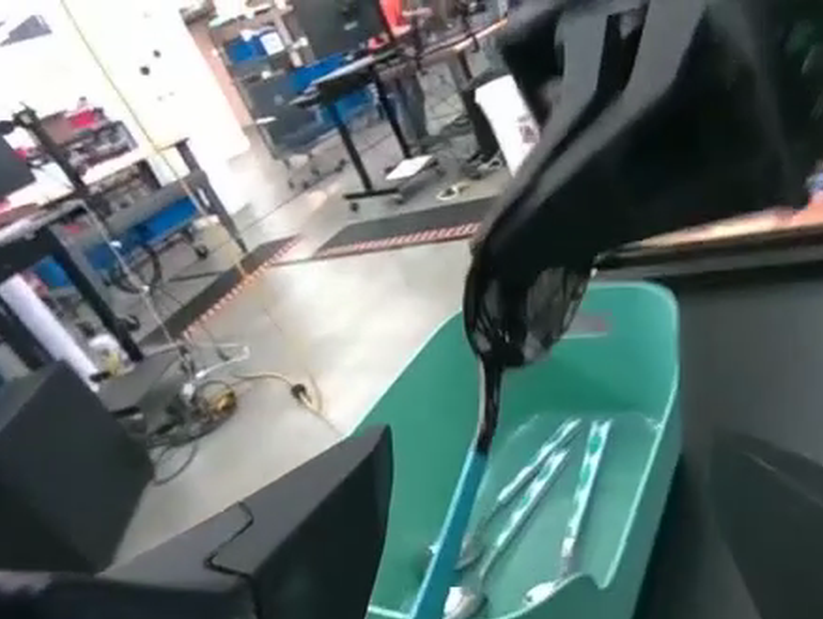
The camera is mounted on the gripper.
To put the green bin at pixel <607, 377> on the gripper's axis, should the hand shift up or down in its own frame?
down
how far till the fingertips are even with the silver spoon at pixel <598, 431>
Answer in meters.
0.340 m
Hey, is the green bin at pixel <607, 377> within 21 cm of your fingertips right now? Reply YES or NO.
NO
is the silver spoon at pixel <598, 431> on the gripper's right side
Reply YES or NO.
YES
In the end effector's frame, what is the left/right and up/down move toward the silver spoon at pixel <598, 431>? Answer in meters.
right by 0.069 m, down by 0.178 m
